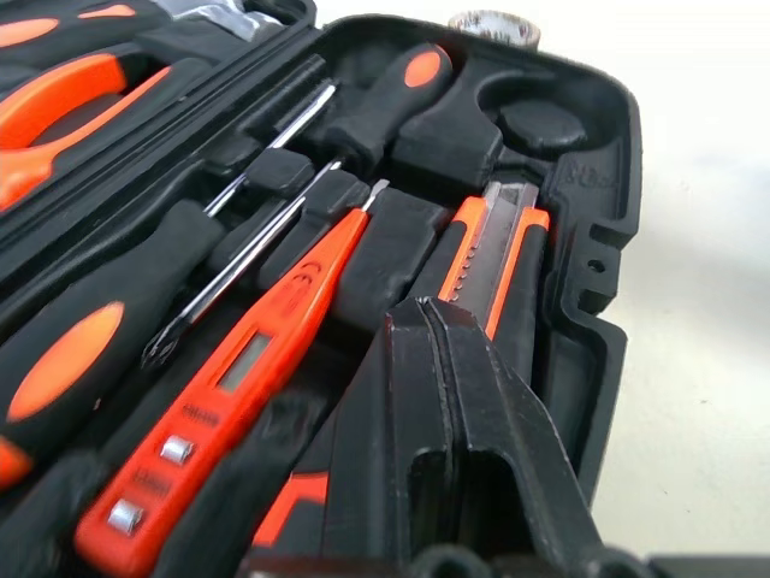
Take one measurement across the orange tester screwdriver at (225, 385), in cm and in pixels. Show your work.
True size ≈ 1.7 cm
Edge pixels: (200, 367), (261, 411)
Apparent size = √((261 - 200)² + (411 - 367)²) = 75 px
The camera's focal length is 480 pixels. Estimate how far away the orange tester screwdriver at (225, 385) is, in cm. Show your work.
Depth = focal length × true size / apparent size = 480 × 1.7 / 75 = 10.9 cm
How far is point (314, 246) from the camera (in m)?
0.139
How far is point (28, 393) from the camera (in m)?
0.100
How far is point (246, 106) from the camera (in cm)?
17.2
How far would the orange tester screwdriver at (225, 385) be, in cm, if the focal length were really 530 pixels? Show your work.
Depth = focal length × true size / apparent size = 530 × 1.7 / 75 = 12.0 cm
